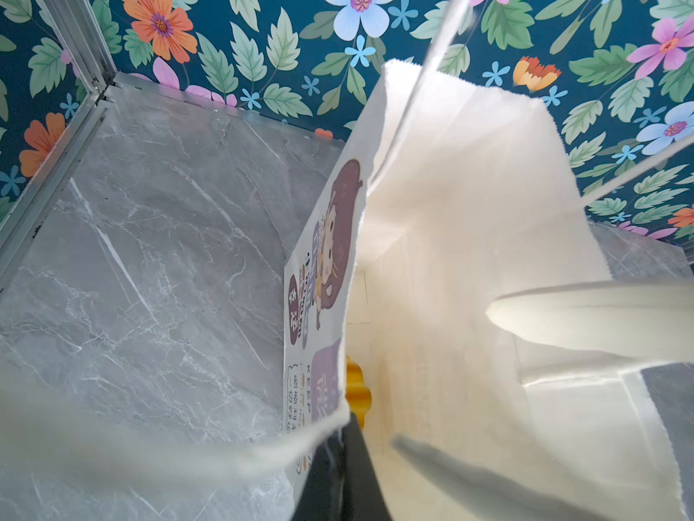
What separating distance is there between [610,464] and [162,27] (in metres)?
0.574

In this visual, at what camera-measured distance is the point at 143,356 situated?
0.981 feet

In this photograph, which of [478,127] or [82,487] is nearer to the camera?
[478,127]

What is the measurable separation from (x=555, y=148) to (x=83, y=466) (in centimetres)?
42.9

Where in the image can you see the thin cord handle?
[684, 143]

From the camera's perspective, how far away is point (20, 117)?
353mm

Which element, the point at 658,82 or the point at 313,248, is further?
the point at 658,82

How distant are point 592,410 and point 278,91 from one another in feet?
1.611

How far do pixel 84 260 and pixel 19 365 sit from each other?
0.107m

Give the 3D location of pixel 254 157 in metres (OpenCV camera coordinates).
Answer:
(-0.137, -0.142, 0.430)

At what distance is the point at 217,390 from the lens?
0.305m

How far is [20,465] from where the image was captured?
245mm

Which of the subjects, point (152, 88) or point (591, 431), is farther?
point (152, 88)

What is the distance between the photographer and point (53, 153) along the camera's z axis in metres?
0.398

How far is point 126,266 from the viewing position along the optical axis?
327 mm

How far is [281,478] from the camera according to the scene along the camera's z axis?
0.292 m

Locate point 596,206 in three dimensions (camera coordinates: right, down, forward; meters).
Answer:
(0.503, -0.101, 0.595)

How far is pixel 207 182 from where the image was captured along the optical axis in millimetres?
393
